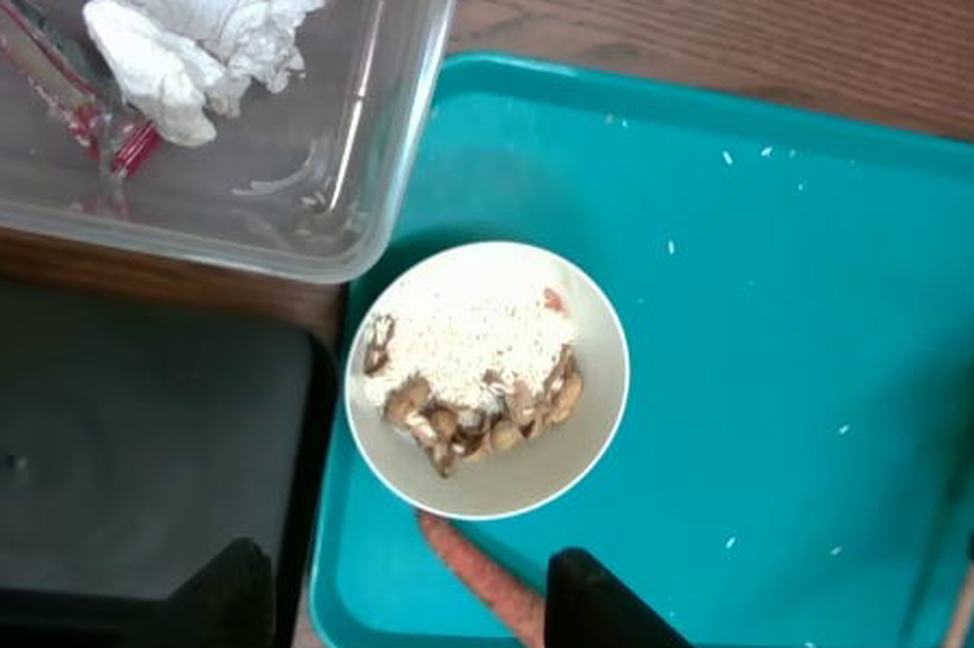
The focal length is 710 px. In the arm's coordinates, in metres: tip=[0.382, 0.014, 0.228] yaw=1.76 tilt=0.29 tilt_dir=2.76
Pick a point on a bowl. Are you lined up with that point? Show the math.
Bowl: at (504, 484)
Going straight down, the gripper lands at: (328, 294)
Offset right in the picture ≈ 0.076 m
Offset up in the picture ≈ -0.082 m
Picture right, in the arm's axes = (cos(yaw), sin(yaw)) = (cos(1.76), sin(1.76)) = (-0.188, 0.982)
Picture up, in the arm's axes = (-sin(yaw), cos(yaw)) = (-0.982, -0.188)
Move = offset right × picture right + offset up × picture up = 0.076 × (-0.188, 0.982) + (-0.082) × (-0.982, -0.188) = (0.066, 0.090) m
New position = tip + move = (0.382, 0.014) + (0.066, 0.090) = (0.448, 0.104) m
Distance to move = √(0.066² + 0.090²) = 0.112 m
Lined up (within 0.02 m)? 0.112 ≥ 0.02, so no
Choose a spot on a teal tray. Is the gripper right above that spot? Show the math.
Teal tray: at (827, 256)
Going straight down, the gripper lands at: (328, 294)
Offset right in the picture ≈ 0.249 m
Offset up in the picture ≈ 0.017 m
Picture right, in the arm's axes = (cos(yaw), sin(yaw)) = (cos(1.76), sin(1.76)) = (-0.188, 0.982)
Picture up, in the arm's axes = (-sin(yaw), cos(yaw)) = (-0.982, -0.188)
Move = offset right × picture right + offset up × picture up = 0.249 × (-0.188, 0.982) + 0.017 × (-0.982, -0.188) = (-0.064, 0.241) m
New position = tip + move = (0.382, 0.014) + (-0.064, 0.241) = (0.318, 0.255) m
Distance to move = √((-0.064)² + 0.241²) = 0.249 m
Lined up (within 0.02 m)? 0.249 ≥ 0.02, so no
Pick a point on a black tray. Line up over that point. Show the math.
Black tray: at (7, 445)
Going straight down, the gripper lands at: (328, 294)
Offset right in the picture ≈ -0.143 m
Offset up in the picture ≈ -0.065 m
Picture right, in the arm's axes = (cos(yaw), sin(yaw)) = (cos(1.76), sin(1.76)) = (-0.188, 0.982)
Picture up, in the arm's axes = (-sin(yaw), cos(yaw)) = (-0.982, -0.188)
Move = offset right × picture right + offset up × picture up = -0.143 × (-0.188, 0.982) + (-0.065) × (-0.982, -0.188) = (0.091, -0.128) m
New position = tip + move = (0.382, 0.014) + (0.091, -0.128) = (0.473, -0.114) m
Distance to move = √(0.091² + (-0.128)²) = 0.157 m
Lined up already (within 0.02 m)? 0.157 ≥ 0.02, so no
